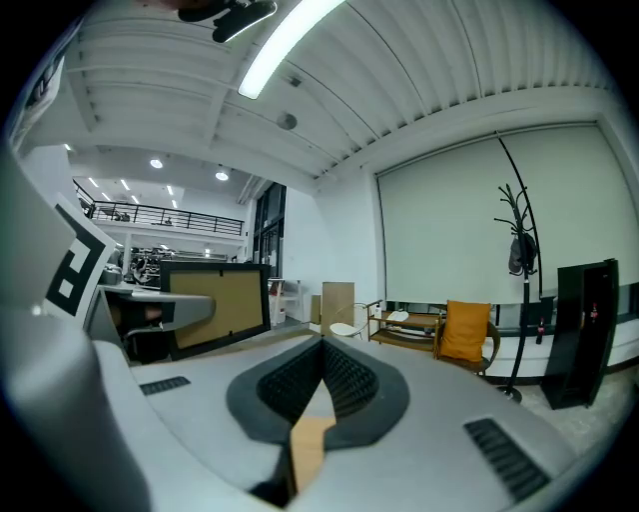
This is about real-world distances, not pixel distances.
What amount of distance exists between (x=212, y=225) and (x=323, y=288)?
22.154 ft

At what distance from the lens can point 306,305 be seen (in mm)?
2786

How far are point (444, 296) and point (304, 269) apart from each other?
94.69 inches

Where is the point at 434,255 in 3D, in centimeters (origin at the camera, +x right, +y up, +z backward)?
(129.7, 4.8, -148.5)

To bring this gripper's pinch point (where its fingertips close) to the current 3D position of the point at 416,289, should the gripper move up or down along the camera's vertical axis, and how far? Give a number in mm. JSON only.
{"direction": "down", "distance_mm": 304}

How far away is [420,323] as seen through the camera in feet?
3.634

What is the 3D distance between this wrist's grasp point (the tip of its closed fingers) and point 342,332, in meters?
1.743

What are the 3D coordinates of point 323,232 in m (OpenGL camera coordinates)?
(0.046, 0.487, -2.672)

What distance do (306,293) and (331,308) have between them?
0.756 m

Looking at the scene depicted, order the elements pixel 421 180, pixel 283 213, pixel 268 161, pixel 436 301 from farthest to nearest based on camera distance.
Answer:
pixel 283 213, pixel 268 161, pixel 421 180, pixel 436 301

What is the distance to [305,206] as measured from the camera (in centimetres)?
321.9

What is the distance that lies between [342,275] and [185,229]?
7.279m

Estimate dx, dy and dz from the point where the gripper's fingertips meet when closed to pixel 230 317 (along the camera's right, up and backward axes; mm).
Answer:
(-114, -24, -68)

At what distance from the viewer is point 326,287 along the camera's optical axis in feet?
8.067

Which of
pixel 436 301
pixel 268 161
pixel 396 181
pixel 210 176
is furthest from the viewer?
pixel 210 176

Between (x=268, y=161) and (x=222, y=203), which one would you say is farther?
(x=222, y=203)

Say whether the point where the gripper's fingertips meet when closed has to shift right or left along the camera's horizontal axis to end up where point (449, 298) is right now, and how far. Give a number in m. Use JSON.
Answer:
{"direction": "right", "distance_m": 1.396}

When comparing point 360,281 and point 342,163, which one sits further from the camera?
point 342,163

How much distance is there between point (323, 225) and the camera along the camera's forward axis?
8.823 feet

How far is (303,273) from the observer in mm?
3041

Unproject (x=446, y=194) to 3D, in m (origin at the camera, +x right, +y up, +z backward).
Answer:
(1.479, 0.769, -1.390)

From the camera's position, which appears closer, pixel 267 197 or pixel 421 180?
pixel 421 180

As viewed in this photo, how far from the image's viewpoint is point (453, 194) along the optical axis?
1.325 meters

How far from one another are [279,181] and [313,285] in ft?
6.539

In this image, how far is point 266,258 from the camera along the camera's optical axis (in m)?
5.513

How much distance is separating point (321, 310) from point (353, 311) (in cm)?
63.8

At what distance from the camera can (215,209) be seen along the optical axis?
20.516 feet
